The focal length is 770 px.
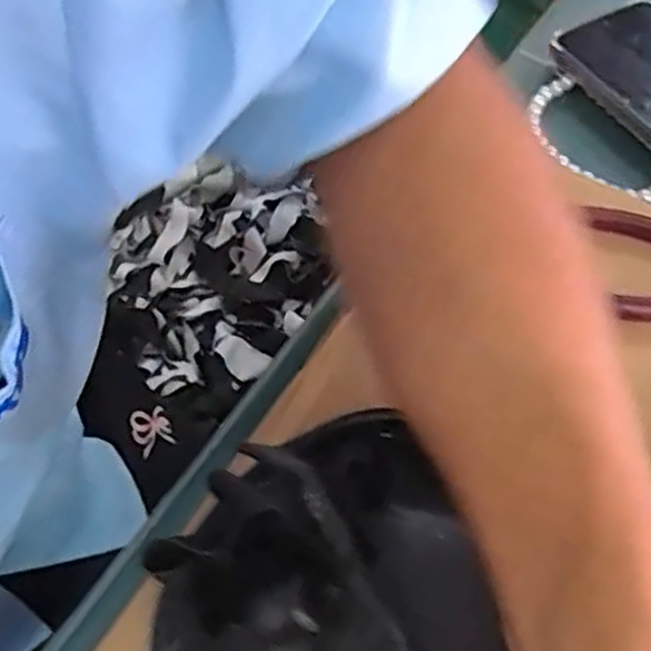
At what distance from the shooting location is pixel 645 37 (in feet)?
1.290

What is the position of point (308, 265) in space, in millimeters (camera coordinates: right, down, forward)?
(-23, -88, 1132)

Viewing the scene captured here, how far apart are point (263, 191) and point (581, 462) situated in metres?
1.025

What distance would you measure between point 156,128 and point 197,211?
1.023 m

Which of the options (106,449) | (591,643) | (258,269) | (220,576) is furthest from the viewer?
(258,269)

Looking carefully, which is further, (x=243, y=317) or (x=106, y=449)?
(x=243, y=317)

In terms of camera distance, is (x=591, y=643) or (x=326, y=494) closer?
(x=591, y=643)

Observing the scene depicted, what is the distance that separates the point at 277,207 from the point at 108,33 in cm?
96.3

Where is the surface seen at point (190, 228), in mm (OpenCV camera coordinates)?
(-203, -148, 1201)

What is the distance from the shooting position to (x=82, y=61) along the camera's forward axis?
18.8cm

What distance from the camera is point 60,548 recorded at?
1.284 ft

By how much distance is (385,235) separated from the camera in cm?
22.3

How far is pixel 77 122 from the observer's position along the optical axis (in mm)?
203

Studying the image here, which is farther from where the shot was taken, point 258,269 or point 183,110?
point 258,269

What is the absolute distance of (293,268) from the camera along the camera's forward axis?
1119 mm

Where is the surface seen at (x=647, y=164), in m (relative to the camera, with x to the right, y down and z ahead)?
(0.159, -0.080, 0.368)

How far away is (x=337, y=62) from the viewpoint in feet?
0.639

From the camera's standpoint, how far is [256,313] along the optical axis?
1140 mm

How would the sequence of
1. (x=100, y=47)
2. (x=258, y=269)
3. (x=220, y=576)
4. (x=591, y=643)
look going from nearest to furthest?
(x=591, y=643) < (x=100, y=47) < (x=220, y=576) < (x=258, y=269)

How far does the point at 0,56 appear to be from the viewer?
185mm

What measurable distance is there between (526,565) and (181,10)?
14.6cm

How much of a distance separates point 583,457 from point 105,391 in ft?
1.215
